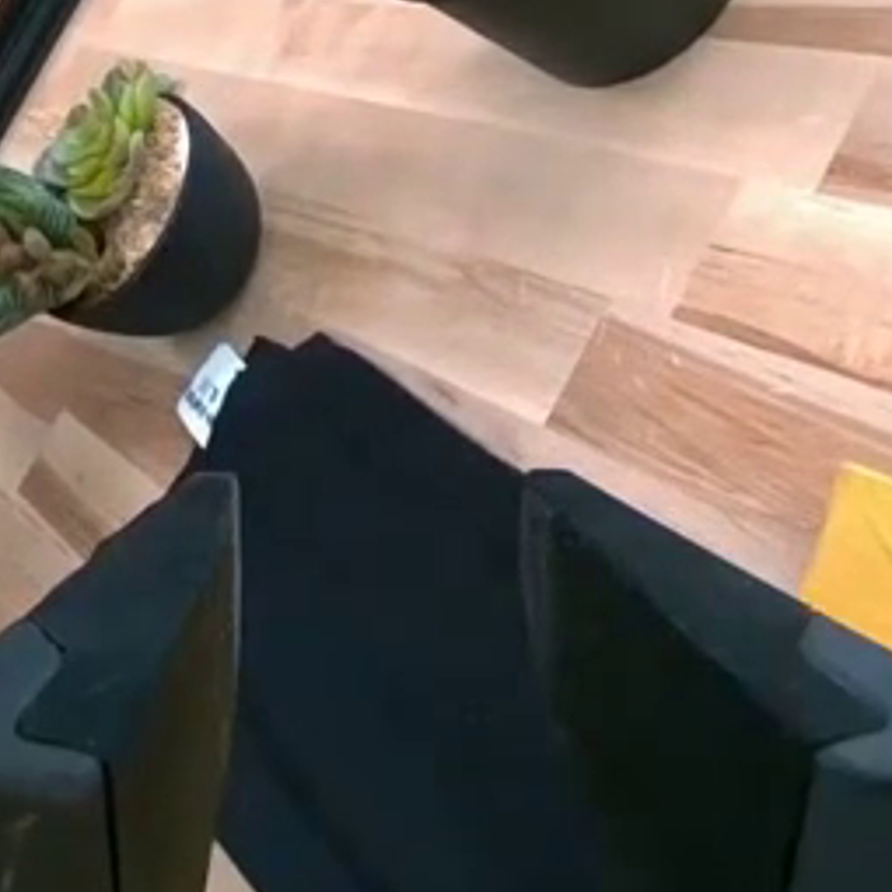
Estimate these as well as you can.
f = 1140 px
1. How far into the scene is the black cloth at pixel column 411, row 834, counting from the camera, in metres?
0.305
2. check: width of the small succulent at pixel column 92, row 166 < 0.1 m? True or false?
true
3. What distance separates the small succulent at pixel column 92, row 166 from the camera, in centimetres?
44.8
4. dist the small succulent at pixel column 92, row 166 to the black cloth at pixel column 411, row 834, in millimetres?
269
